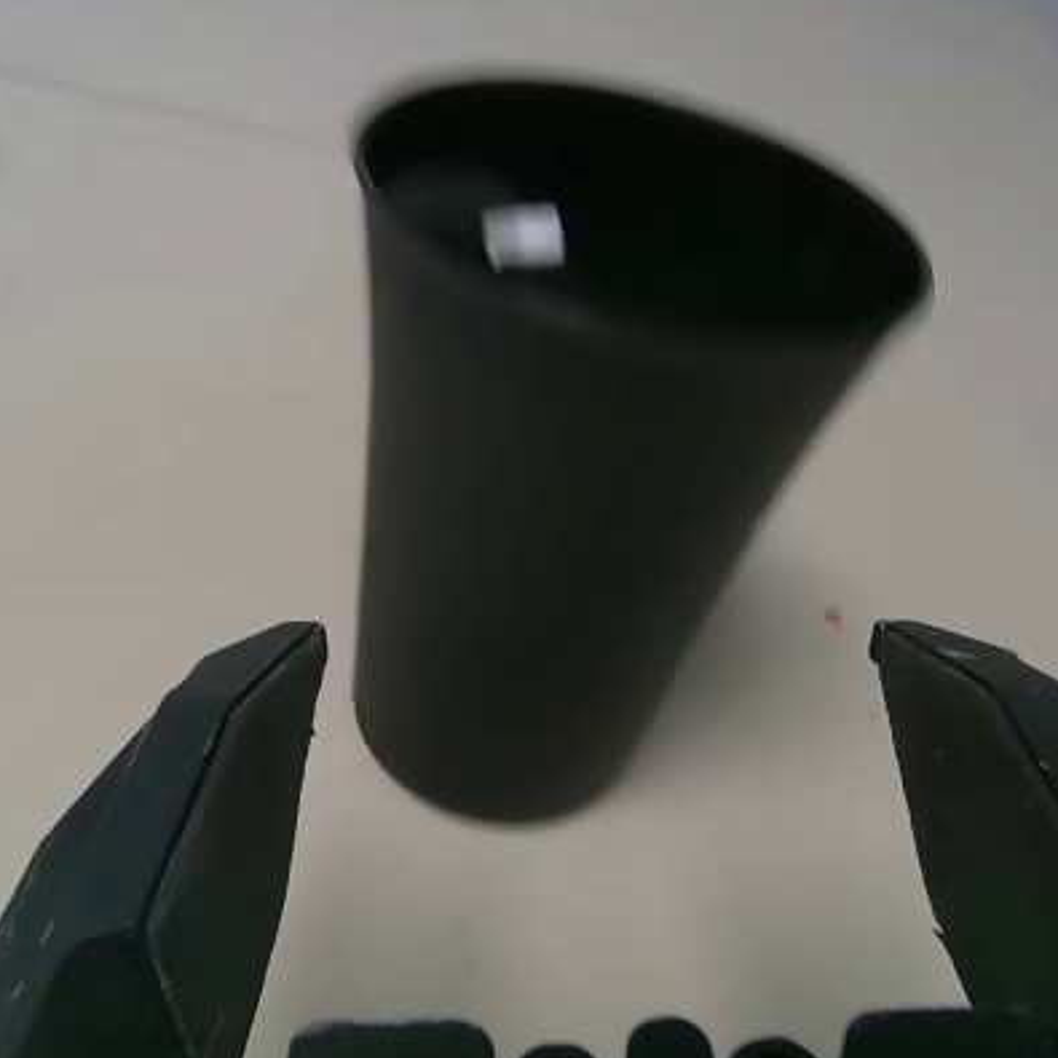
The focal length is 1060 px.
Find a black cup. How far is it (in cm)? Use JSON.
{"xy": [585, 443], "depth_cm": 13.3}
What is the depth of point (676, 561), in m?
0.15
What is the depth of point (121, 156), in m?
0.37
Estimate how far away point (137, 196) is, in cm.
35.4
